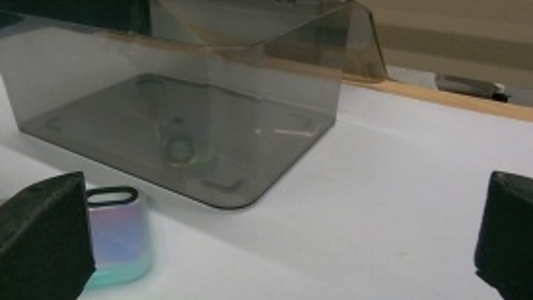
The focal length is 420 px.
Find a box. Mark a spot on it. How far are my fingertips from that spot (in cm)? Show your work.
Where the fingertips would meet: pixel (279, 193), depth: about 11.2 cm
Box: pixel (174, 76), depth: about 22.2 cm
Ahead = object depth - fingertip depth = 22.2 - 11.2 = 11.0 cm
Right of the fingertips: about -4.7 cm
Down from the fingertips: about -5.3 cm
Straight-line distance = sqrt(ahead^2 + right^2 + down^2) = sqrt(11.0^2 + (-4.7)^2 + (-5.3)^2) = 13.1 cm
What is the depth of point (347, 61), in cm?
42.1
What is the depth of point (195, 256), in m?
0.220
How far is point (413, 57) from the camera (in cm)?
139.8
